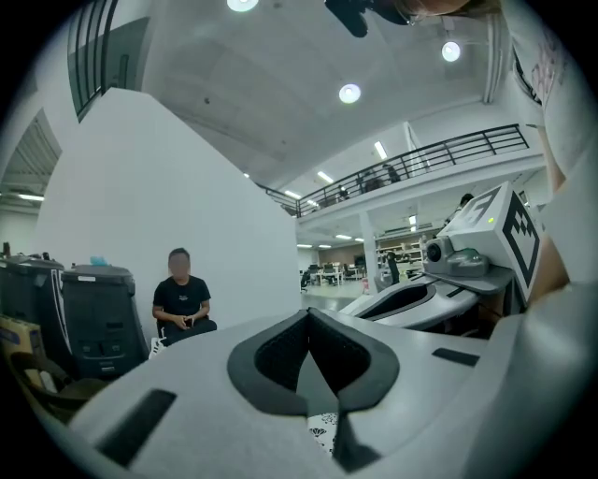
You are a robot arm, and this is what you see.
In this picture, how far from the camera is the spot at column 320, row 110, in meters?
3.615m
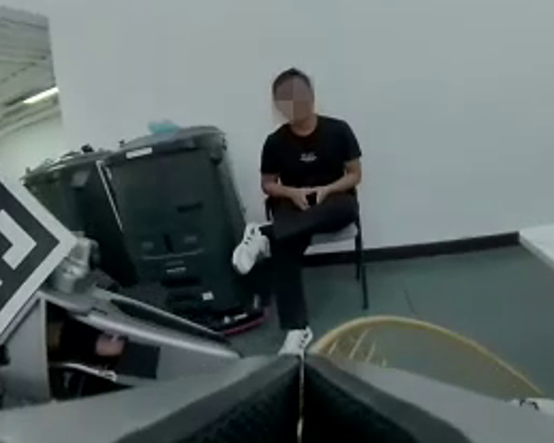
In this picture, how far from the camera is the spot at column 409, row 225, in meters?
2.076m
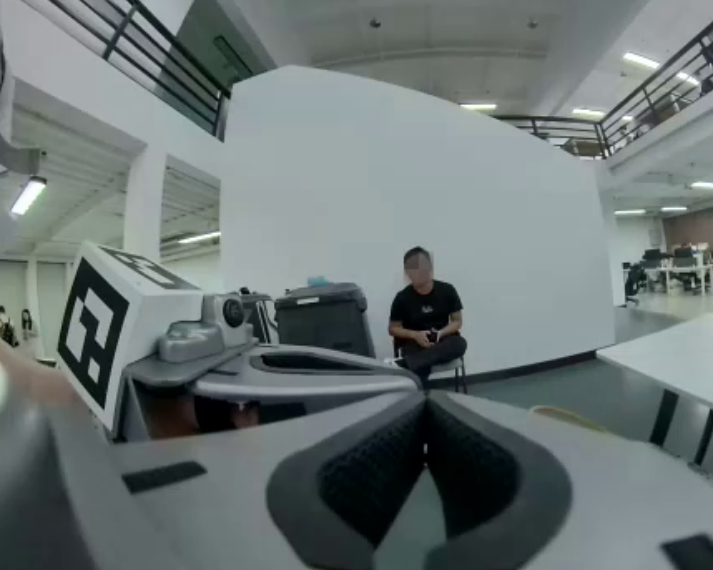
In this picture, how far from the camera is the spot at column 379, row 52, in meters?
4.279m
